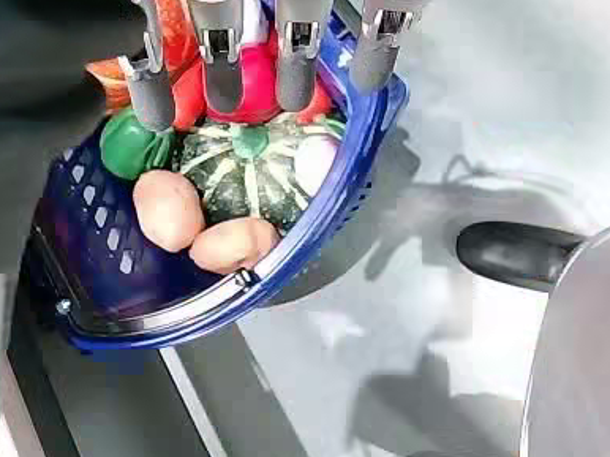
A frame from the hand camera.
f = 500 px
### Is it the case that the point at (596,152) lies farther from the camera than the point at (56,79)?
yep

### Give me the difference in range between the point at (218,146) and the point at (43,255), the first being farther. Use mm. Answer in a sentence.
Behind the point at (43,255), at a greater camera distance, sits the point at (218,146), by 89 mm.

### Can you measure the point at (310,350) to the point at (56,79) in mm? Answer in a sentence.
From the point at (310,350) to the point at (56,79) it is 623 mm.

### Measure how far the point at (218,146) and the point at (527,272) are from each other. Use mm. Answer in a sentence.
The straight-line distance between the point at (218,146) and the point at (527,272) is 337 mm.

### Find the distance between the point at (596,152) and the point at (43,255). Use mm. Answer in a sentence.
Taking depth into account, the point at (596,152) and the point at (43,255) are 580 mm apart.

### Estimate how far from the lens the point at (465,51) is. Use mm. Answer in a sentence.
The point at (465,51) has a depth from the camera of 613 mm.

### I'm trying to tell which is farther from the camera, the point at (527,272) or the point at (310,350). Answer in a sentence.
Of the point at (527,272) and the point at (310,350), the one sitting further away is the point at (310,350).

